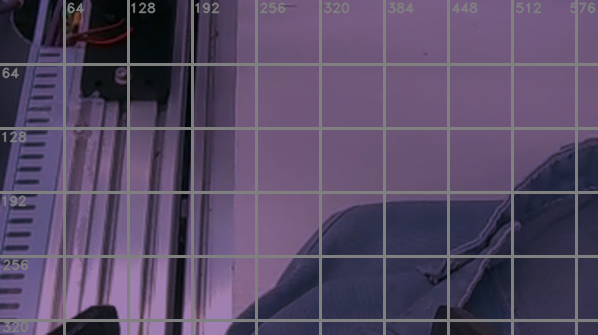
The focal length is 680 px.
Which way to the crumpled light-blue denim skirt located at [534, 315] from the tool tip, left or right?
Right.
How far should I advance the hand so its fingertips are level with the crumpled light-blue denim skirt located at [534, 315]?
13.7 centimeters.
